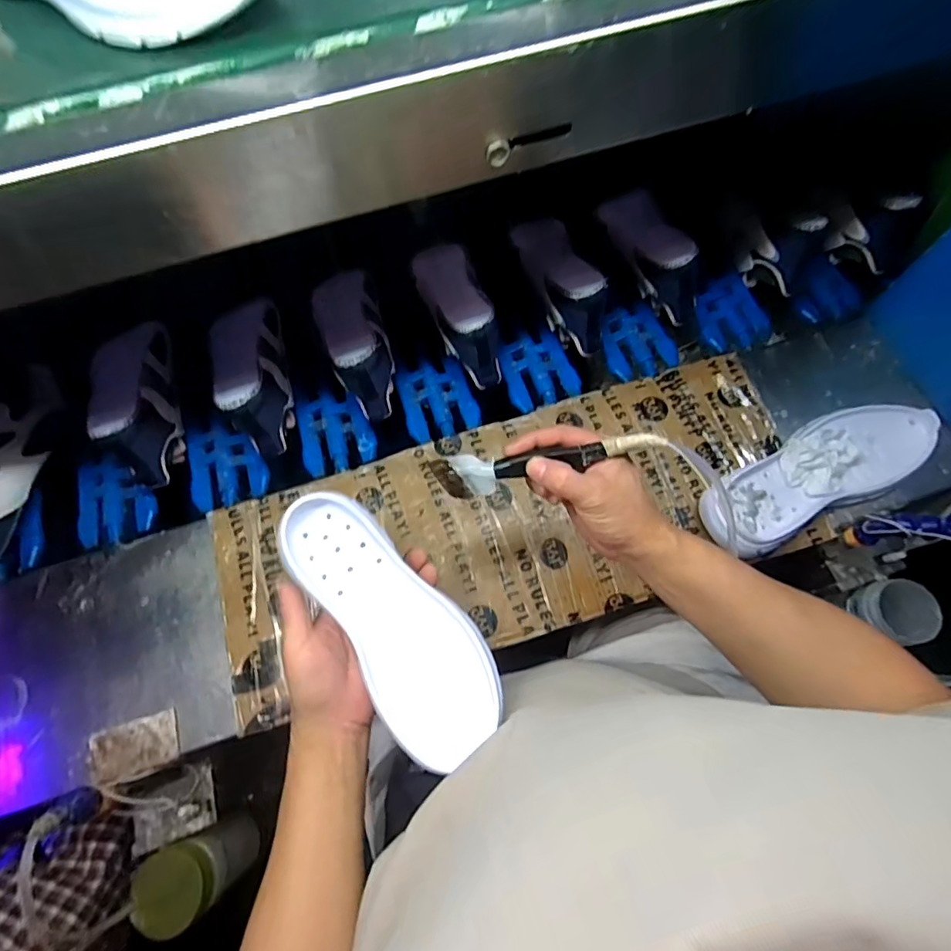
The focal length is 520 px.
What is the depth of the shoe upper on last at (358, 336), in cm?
66.1
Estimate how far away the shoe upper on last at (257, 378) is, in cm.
64.9
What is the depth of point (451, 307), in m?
0.638
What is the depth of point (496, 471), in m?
0.394
